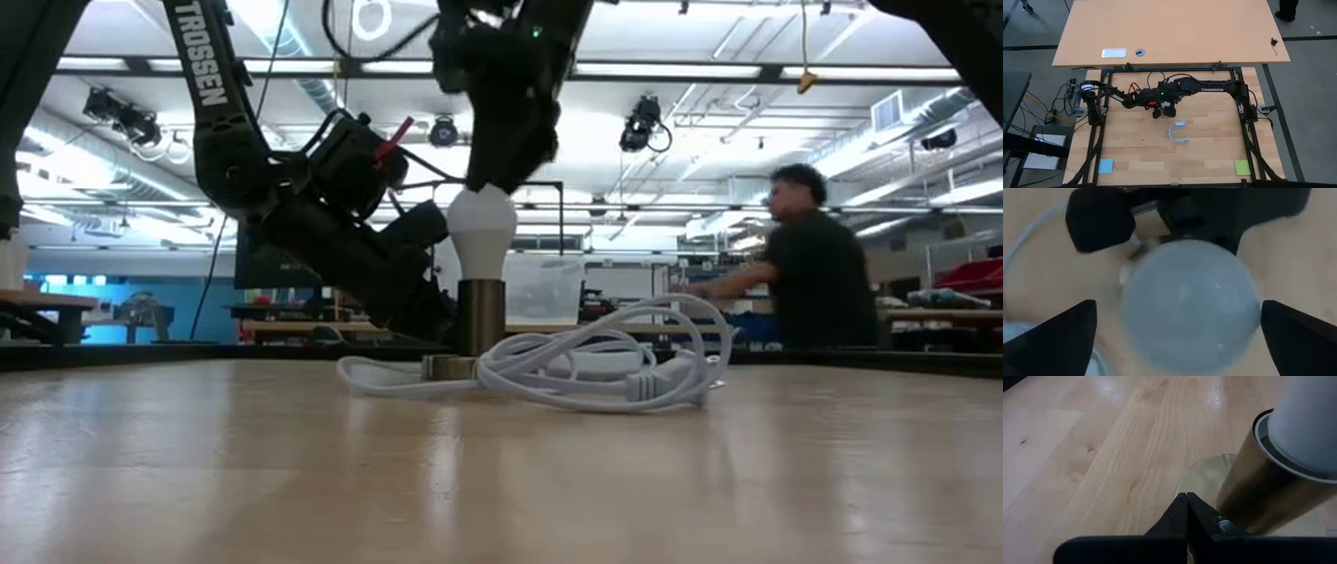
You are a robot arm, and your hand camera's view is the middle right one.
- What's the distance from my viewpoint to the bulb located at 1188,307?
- 4.2 inches
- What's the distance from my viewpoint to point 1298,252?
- 10.2 inches
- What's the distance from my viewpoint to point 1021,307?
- 9.6 inches
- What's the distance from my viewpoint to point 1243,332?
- 4.3 inches
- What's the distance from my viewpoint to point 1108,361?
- 9.9 inches
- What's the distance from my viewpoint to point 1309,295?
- 10.3 inches
